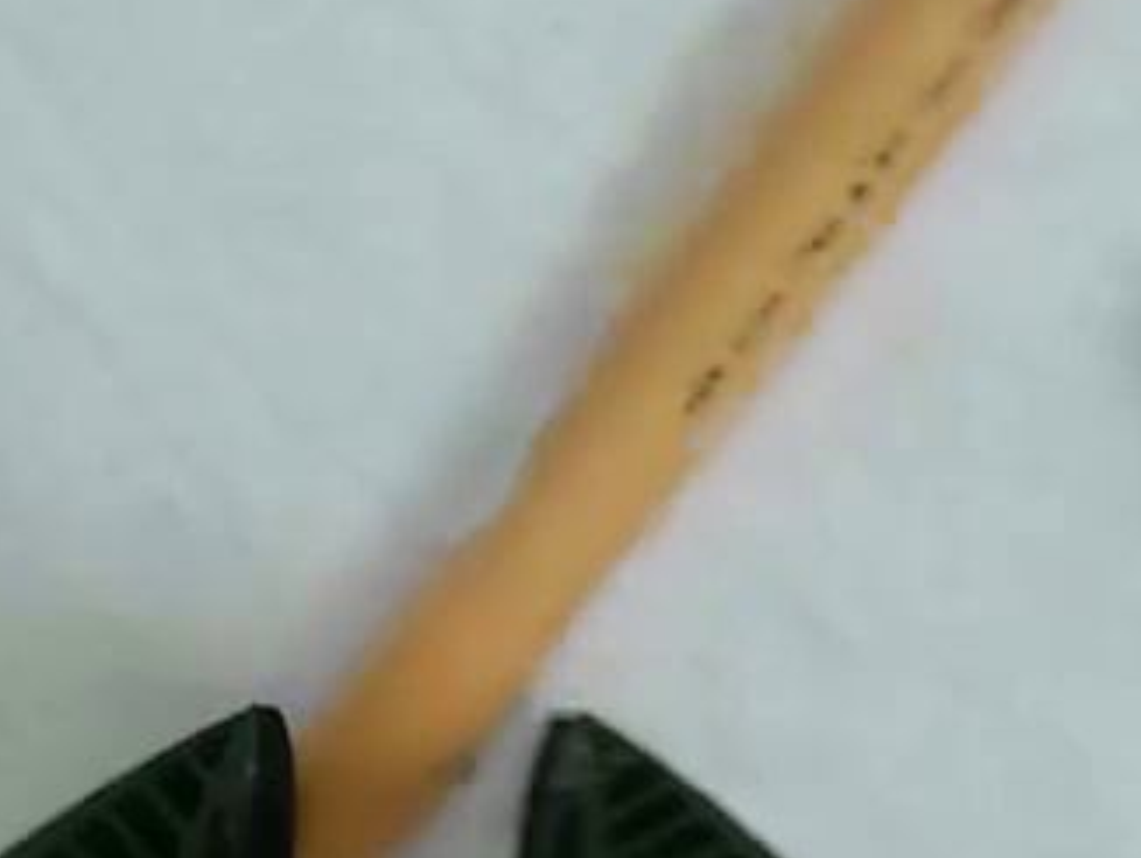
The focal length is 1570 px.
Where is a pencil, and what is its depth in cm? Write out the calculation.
Location: (785, 295)
Endpoints: (672, 238), (801, 335)
Size in the image = √((801 - 672)² + (335 - 238)²) = 161 px
Actual size ≈ 1.3 cm
Distance from the camera = focal length × actual size / size in the image = 1570 × 1.3 / 161 = 12.7 cm
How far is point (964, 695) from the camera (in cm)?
14.1
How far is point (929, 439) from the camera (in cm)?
13.6
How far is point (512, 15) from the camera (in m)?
0.131
